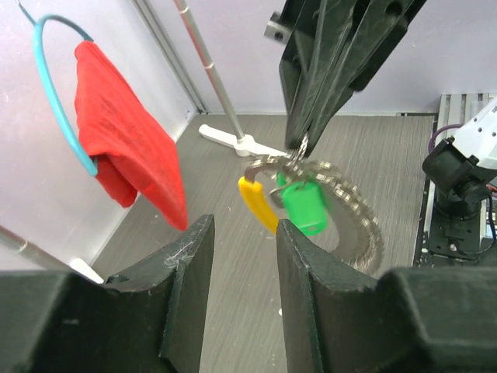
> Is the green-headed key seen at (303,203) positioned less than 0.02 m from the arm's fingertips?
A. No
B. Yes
A
